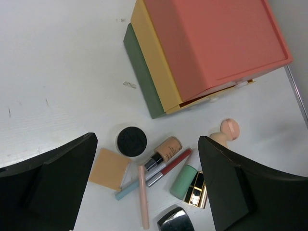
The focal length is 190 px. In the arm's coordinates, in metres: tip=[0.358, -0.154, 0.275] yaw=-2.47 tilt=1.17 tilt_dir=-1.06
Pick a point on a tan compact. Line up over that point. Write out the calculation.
Tan compact: at (109, 168)
Spot straight below the gripper: (107, 155)
Gap right in the image ~ 0.005 m
Gap up in the image ~ -0.026 m
Image right, in the arm's axes = (cos(yaw), sin(yaw)) = (cos(-2.47), sin(-2.47)) = (-0.783, -0.622)
Image up, in the arm's axes = (-sin(yaw), cos(yaw)) = (0.622, -0.783)
Move = gap right * image right + gap up * image up = 0.005 * (-0.783, -0.622) + (-0.026) * (0.622, -0.783) = (-0.020, 0.017) m
New position = tip + move = (0.358, -0.154) + (-0.020, 0.017) = (0.338, -0.137) m
Distance to move = sqrt((-0.020)**2 + 0.017**2) = 0.026 m
Already lined up (within 0.02 m)? 0.026 >= 0.02, so no
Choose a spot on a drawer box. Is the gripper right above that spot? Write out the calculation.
Drawer box: at (211, 43)
Spot straight below the gripper: (107, 155)
Gap right in the image ~ 0.102 m
Gap up in the image ~ 0.137 m
Image right, in the arm's axes = (cos(yaw), sin(yaw)) = (cos(-2.47), sin(-2.47)) = (-0.783, -0.622)
Image up, in the arm's axes = (-sin(yaw), cos(yaw)) = (0.622, -0.783)
Move = gap right * image right + gap up * image up = 0.102 * (-0.783, -0.622) + 0.137 * (0.622, -0.783) = (0.005, -0.171) m
New position = tip + move = (0.358, -0.154) + (0.005, -0.171) = (0.363, -0.325) m
Distance to move = sqrt(0.005**2 + (-0.171)**2) = 0.171 m
Lined up (within 0.02 m)? 0.171 >= 0.02, so no
